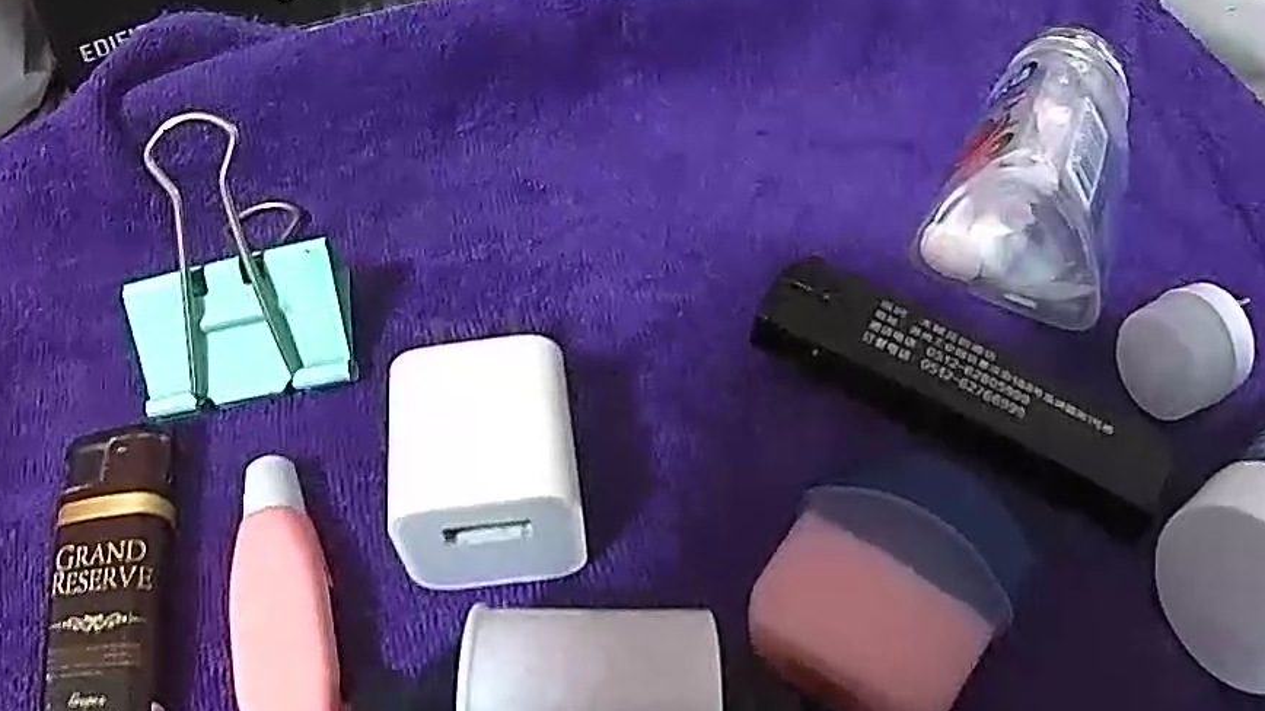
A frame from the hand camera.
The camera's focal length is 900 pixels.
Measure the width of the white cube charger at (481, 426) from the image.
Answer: 2.6 centimetres.
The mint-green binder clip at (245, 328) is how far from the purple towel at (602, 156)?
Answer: 8.6 centimetres.
